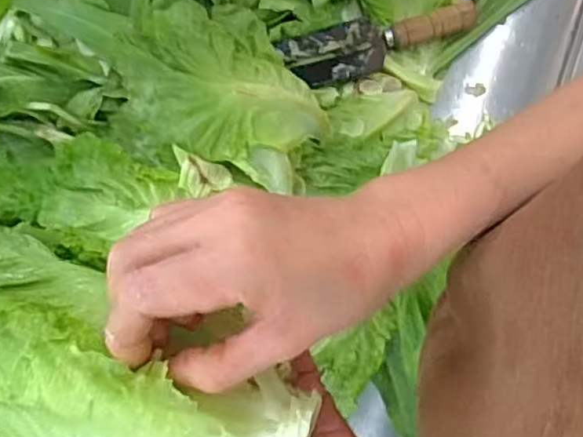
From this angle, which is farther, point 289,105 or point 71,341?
point 289,105

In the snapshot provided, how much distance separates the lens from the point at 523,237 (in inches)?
10.37

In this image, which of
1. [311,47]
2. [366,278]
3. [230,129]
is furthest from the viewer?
[311,47]

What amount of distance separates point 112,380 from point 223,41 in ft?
1.355

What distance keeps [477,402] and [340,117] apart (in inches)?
16.39

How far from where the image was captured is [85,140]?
0.619 meters

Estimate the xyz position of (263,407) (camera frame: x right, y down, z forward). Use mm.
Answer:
(-11, 90, 320)

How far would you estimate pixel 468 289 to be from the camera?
32.0cm

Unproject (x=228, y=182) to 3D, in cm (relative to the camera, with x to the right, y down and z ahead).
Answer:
(-5.5, -3.7, 59.9)

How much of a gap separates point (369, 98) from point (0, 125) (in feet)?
1.201

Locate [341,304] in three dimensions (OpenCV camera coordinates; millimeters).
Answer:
(25, 37, 285)

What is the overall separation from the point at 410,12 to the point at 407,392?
40.1cm

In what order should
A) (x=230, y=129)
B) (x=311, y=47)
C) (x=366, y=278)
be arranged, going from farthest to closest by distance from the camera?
(x=311, y=47) → (x=230, y=129) → (x=366, y=278)

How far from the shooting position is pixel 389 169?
1.917 feet

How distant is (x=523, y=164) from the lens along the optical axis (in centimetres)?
30.3

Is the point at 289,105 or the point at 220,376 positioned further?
the point at 289,105

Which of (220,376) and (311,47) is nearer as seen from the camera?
(220,376)

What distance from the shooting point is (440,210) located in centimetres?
29.6

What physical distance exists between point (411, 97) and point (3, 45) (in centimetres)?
41.8

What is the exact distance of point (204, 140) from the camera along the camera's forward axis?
1.942 feet

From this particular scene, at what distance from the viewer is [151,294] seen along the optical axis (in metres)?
0.264

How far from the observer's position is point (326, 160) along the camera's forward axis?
0.617 meters

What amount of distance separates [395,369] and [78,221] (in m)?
0.320
